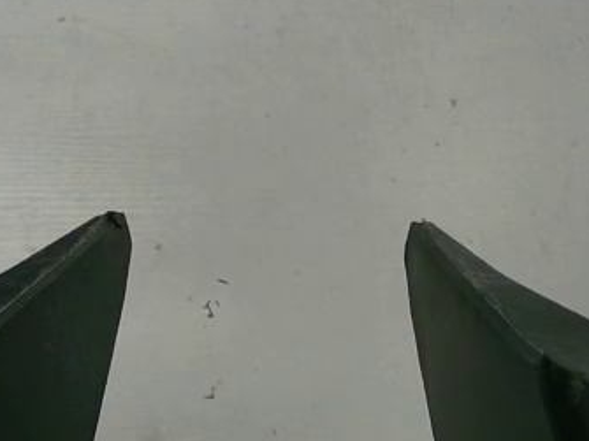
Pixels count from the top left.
The distance between the camera and point <521, 37> comes out to 46.0 cm.
The distance between the camera and point <215, 58> comes out to 38.9 cm.
The distance between the camera and point <159, 118> comes out to 37.5 cm.
The distance between the camera and point <97, 285> comes out to 13.0 cm.
The distance between the camera and point <299, 130> comes out to 40.0 cm.
The distance between the camera and point <429, 27> comes out to 43.8 cm.
The estimated distance from point <429, 27> to point <159, 118> is 18.7 cm.
From the lens, point <486, 88> is about 44.5 cm away.
